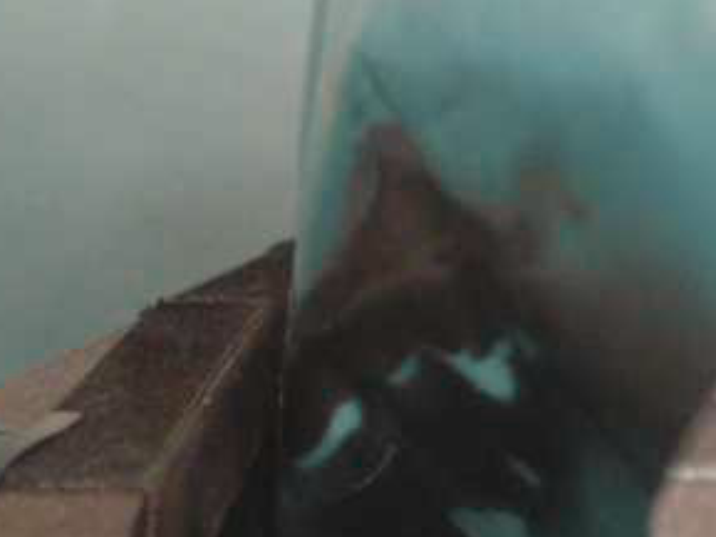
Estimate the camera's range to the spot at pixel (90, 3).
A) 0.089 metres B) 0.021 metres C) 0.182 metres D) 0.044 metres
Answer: C) 0.182 metres
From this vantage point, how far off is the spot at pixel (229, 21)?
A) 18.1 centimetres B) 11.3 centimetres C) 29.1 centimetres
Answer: A) 18.1 centimetres
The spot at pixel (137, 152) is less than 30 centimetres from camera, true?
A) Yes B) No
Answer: A) Yes
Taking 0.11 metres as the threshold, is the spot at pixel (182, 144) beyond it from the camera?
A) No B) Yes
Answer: B) Yes
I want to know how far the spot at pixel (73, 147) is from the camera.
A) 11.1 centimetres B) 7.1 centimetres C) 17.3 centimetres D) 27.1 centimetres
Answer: C) 17.3 centimetres
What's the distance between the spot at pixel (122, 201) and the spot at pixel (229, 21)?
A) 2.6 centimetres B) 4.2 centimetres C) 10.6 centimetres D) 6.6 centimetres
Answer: A) 2.6 centimetres
